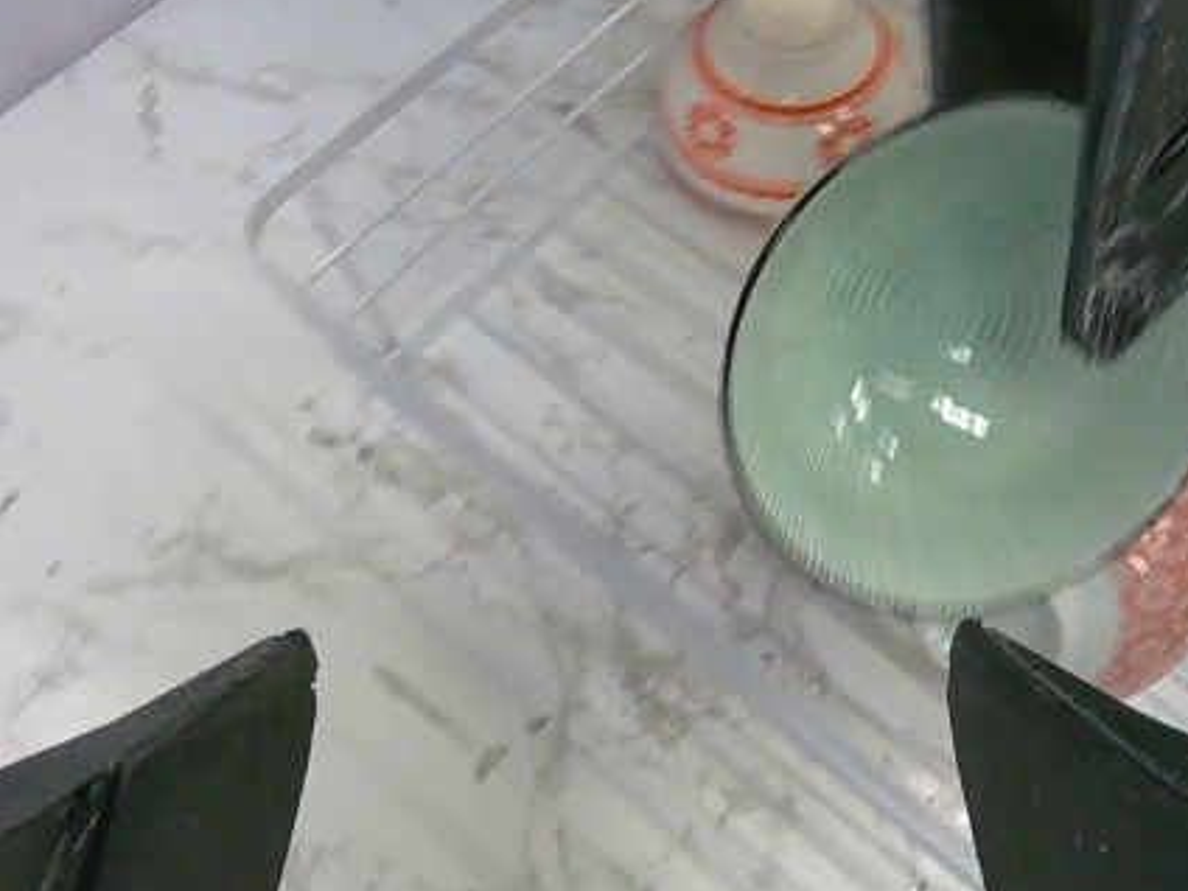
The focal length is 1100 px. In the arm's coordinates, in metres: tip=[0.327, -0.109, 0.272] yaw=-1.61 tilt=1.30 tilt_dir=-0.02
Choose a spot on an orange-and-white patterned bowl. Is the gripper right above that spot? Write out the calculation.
Orange-and-white patterned bowl: pixel (788, 68)
Spot straight below the gripper: (672, 873)
Error right in the image ≈ 0.051 m
Error up in the image ≈ 0.297 m
Image right, in the arm's axes = (cos(yaw), sin(yaw)) = (cos(-1.61), sin(-1.61)) = (-0.039, -0.999)
Image up, in the arm's axes = (-sin(yaw), cos(yaw)) = (0.999, -0.039)
Move = error right × image right + error up × image up = 0.051 × (-0.039, -0.999) + 0.297 × (0.999, -0.039) = (0.295, -0.063) m
New position = tip + move = (0.327, -0.109) + (0.295, -0.063) = (0.622, -0.172) m
Distance to move = √(0.295² + (-0.063)²) = 0.302 m
Lined up (within 0.02 m)? 0.302 ≥ 0.02, so no
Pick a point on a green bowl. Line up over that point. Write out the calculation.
Green bowl: pixel (934, 452)
Spot straight below the gripper: (672, 873)
Error right in the image ≈ 0.061 m
Error up in the image ≈ 0.064 m
Image right, in the arm's axes = (cos(yaw), sin(yaw)) = (cos(-1.61), sin(-1.61)) = (-0.039, -0.999)
Image up, in the arm's axes = (-sin(yaw), cos(yaw)) = (0.999, -0.039)
Move = error right × image right + error up × image up = 0.061 × (-0.039, -0.999) + 0.064 × (0.999, -0.039) = (0.062, -0.063) m
New position = tip + move = (0.327, -0.109) + (0.062, -0.063) = (0.389, -0.172) m
Distance to move = √(0.062² + (-0.063)²) = 0.088 m
Already lined up (within 0.02 m)? 0.088 ≥ 0.02, so no
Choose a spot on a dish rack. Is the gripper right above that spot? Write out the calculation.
Dish rack: pixel (533, 298)
Spot straight below the gripper: (672, 873)
Error right in the image ≈ -0.058 m
Error up in the image ≈ 0.240 m
Image right, in the arm's axes = (cos(yaw), sin(yaw)) = (cos(-1.61), sin(-1.61)) = (-0.039, -0.999)
Image up, in the arm's axes = (-sin(yaw), cos(yaw)) = (0.999, -0.039)
Move = error right × image right + error up × image up = -0.058 × (-0.039, -0.999) + 0.240 × (0.999, -0.039) = (0.242, 0.049) m
New position = tip + move = (0.327, -0.109) + (0.242, 0.049) = (0.569, -0.060) m
Distance to move = √(0.242² + 0.049²) = 0.247 m
Lined up (within 0.02 m)? 0.247 ≥ 0.02, so no
